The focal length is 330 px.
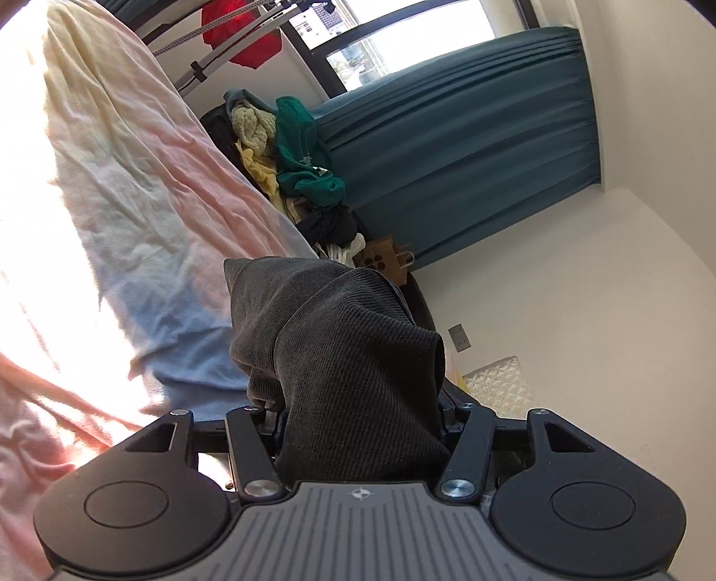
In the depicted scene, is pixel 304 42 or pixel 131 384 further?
pixel 304 42

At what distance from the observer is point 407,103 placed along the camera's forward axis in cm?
147.1

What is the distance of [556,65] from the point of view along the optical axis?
1.32 m

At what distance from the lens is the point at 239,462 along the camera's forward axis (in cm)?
7.0

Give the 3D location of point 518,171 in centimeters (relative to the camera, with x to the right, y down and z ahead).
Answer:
(102.4, -92.0, 187.7)

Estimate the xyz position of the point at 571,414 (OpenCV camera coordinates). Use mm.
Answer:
(1005, 489, 1322)

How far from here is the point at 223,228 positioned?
0.51m

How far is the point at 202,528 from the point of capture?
0.05 m

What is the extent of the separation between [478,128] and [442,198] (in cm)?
51.6

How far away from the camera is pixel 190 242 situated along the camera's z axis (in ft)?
1.37

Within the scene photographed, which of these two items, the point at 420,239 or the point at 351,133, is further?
the point at 420,239

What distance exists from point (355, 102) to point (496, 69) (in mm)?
816

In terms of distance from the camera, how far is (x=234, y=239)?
1.731 ft

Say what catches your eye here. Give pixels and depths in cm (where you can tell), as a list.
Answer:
- pastel sheet (135, 202): 32.9 cm
- dark grey ribbed garment (341, 349)
- teal curtain (470, 135): 167.0 cm

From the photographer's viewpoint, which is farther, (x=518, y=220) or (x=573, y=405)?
(x=518, y=220)

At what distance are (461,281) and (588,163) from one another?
4.488 feet

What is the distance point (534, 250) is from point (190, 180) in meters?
2.07

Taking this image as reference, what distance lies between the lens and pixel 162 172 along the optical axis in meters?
0.39
